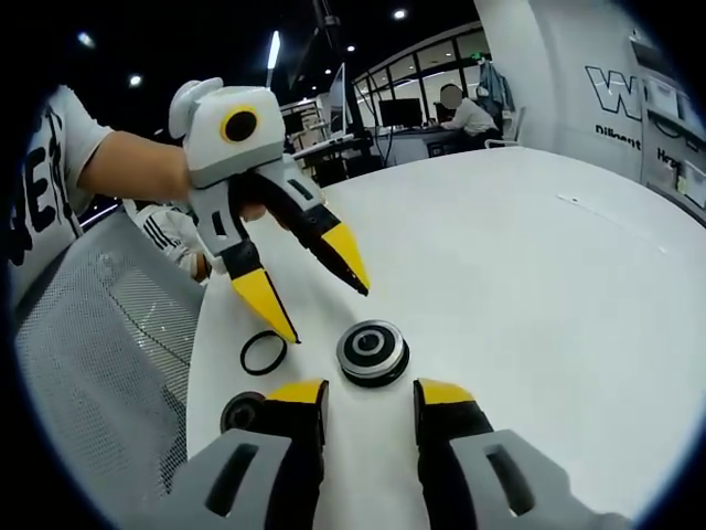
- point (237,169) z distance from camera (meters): 0.142
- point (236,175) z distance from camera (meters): 0.148
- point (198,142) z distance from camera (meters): 0.104
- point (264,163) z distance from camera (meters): 0.159
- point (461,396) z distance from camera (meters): 0.074
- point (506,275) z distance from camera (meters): 0.179
